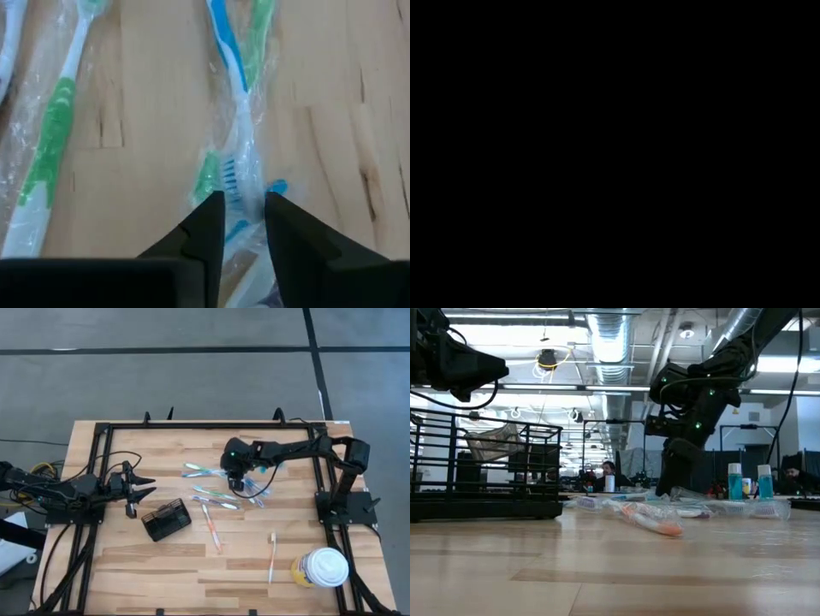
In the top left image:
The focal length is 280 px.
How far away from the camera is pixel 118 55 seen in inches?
5.68

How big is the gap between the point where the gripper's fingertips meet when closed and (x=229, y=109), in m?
0.05

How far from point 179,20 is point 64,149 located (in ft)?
0.29

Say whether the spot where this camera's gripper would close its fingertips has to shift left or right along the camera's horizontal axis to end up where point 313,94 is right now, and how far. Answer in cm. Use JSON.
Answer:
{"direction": "right", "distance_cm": 4.3}

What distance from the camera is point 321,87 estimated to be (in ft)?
0.49

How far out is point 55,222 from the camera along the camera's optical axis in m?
0.13

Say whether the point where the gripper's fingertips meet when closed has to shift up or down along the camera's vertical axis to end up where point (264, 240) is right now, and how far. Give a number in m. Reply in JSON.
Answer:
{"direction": "down", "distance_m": 0.021}

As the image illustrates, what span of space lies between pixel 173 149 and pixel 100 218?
0.154ft

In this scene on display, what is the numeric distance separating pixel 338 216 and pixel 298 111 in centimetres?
5.8

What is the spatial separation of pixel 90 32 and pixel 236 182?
107mm

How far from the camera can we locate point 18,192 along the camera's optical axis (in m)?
0.13

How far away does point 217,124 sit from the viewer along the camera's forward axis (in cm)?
14.2

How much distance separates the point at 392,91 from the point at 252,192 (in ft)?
0.34

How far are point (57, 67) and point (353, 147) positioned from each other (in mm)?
158

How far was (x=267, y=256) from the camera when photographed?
124mm

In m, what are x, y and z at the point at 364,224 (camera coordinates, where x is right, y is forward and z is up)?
(0.082, 0.138, -0.036)

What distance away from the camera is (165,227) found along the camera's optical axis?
0.13m

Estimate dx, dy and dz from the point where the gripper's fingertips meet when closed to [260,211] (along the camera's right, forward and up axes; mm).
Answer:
(9, 16, -7)

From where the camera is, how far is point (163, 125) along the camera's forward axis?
140 millimetres

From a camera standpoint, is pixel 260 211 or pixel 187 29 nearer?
pixel 260 211

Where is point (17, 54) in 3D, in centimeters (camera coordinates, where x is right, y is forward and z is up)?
(-9.2, 14.0, 4.9)

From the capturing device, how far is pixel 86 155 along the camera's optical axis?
135mm

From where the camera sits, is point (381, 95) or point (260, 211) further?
point (381, 95)

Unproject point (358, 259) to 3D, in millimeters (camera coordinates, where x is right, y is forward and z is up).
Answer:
(32, 56, -22)
